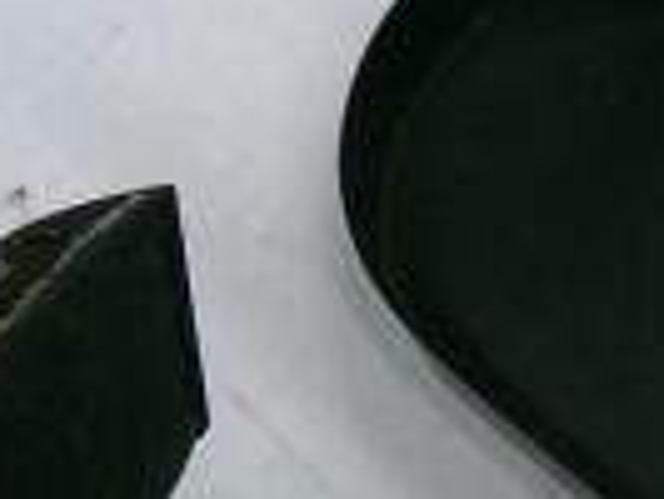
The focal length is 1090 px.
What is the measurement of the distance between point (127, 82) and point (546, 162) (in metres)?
0.125

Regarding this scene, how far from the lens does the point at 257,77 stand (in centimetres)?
30.9

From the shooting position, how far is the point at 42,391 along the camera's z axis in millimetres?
79

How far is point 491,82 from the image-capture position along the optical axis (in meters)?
0.284

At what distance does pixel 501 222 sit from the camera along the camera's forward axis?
0.264 meters

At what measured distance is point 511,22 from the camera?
291 mm

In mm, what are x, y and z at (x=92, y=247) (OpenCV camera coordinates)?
(-17, 0, 85)

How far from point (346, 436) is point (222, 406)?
31 mm

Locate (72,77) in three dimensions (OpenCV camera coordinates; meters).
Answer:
(-0.071, -0.049, 0.331)

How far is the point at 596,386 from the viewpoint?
0.238 metres

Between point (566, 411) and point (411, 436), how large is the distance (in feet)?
0.116

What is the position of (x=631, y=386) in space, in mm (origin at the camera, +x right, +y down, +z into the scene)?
(66, 31, 235)

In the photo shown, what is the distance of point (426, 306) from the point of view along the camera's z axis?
25.8 centimetres

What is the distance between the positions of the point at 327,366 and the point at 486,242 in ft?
0.155

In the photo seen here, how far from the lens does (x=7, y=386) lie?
0.076m

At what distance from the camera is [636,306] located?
243 mm
